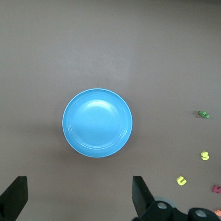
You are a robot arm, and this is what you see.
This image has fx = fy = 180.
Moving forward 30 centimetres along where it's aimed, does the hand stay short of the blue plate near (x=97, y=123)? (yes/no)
Yes.
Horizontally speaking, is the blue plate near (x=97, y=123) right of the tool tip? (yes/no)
Yes.
